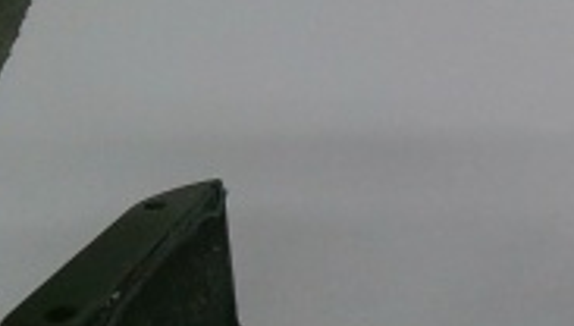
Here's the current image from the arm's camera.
range to the spot at 359,73 (cm): 18.4
d(the spot at 327,123, the spot at 4,14) (cm): 124.3
closer one (the spot at 327,123, the spot at 227,1): spot at 327,123
est. distance the spot at 58,20 to the spot at 227,1 (cm): 4.6
closer to viewer the spot at 4,14 vs the spot at 58,20: spot at 58,20
distance between the spot at 450,42 and the spot at 98,177 (cm): 9.7
